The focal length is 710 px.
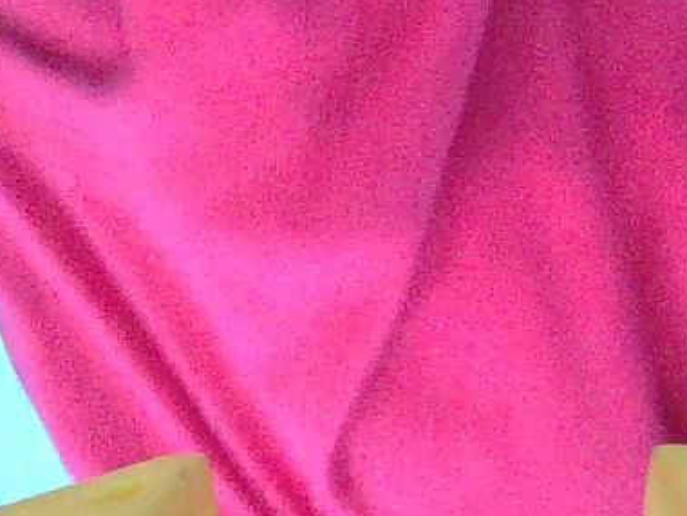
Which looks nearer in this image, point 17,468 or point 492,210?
point 492,210

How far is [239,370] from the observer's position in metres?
0.20

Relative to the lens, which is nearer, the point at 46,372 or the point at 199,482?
the point at 199,482

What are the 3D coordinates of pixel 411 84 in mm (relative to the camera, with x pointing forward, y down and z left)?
(153, -38, -15)

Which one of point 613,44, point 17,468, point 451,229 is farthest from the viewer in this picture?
point 17,468

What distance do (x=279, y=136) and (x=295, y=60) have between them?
18 millimetres

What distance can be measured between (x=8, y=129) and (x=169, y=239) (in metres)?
0.07

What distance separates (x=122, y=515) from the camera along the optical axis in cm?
7.8

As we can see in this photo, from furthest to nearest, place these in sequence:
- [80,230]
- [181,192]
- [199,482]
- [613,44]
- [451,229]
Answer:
[80,230], [181,192], [451,229], [613,44], [199,482]

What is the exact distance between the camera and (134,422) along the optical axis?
0.23m

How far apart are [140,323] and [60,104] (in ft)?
0.22

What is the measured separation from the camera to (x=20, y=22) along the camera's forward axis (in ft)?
0.66

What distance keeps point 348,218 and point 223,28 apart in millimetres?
55

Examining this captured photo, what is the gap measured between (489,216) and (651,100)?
0.139 feet

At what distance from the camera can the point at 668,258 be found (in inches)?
5.57

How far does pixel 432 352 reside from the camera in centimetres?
17.0

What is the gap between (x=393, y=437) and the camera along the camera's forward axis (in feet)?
0.59

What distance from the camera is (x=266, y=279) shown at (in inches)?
7.15

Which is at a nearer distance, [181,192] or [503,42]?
[503,42]

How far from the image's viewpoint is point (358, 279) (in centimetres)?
17.0

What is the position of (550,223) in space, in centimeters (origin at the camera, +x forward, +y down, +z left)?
(15.0, -0.7, -4.5)

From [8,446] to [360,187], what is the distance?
0.20 meters

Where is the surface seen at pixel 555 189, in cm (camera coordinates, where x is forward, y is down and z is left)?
(14.7, -1.5, -4.6)
